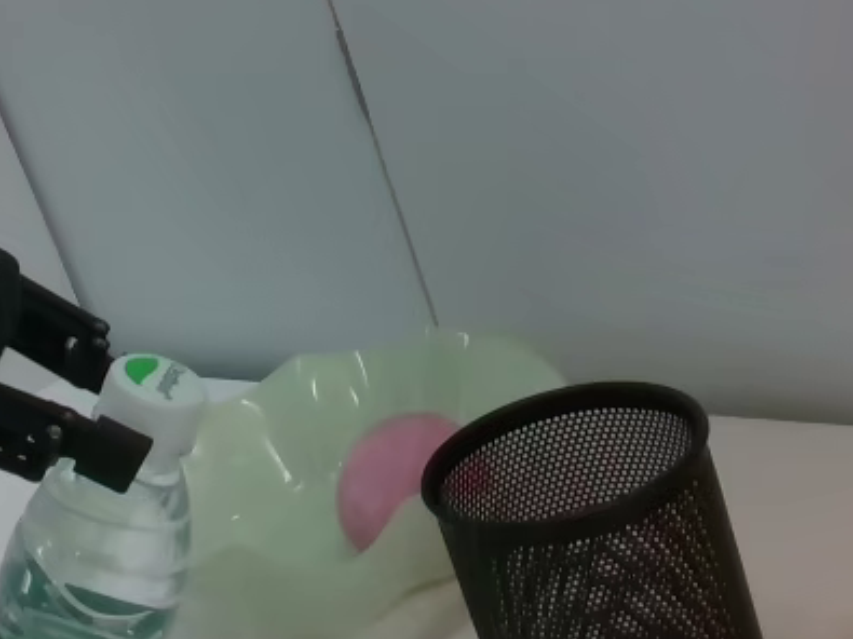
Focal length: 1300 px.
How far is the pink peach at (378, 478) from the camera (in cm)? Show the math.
Actual size ≈ 5.9 cm
Opposite edges: (345, 531), (421, 413)
Apparent size = √((421 - 345)² + (531 - 413)²) = 140 px
Distance from the camera = focal length · actual size / apparent size = 1300 · 5.9 / 140 = 54.8 cm
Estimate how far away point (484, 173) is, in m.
0.634
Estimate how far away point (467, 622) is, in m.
0.502
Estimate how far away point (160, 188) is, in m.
0.862
